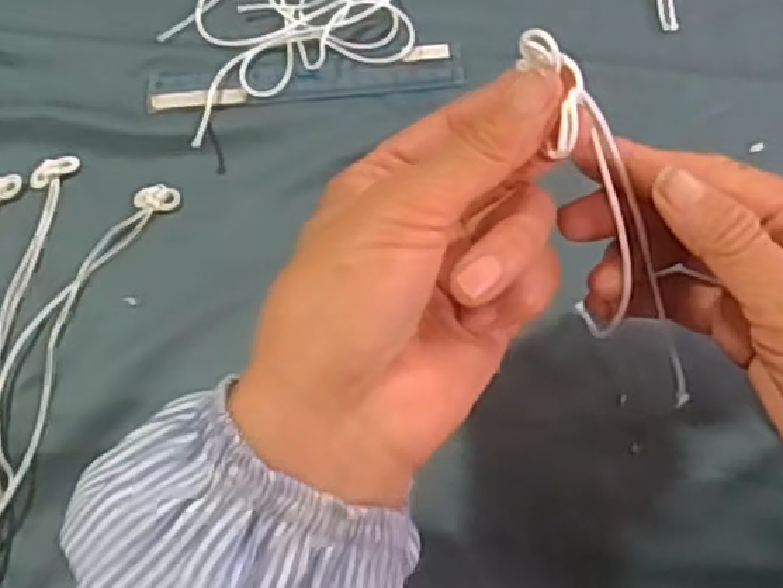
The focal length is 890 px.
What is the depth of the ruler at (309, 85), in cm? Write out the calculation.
Endpoints: (146, 97), (461, 67)
Actual size ~ 15.9 cm
Size in the image = sqrt((461 - 146)**2 + (97 - 67)**2) = 316 px
Depth = focal length * actual size / size in the image = 890 * 15.9 / 316 = 44.8 cm
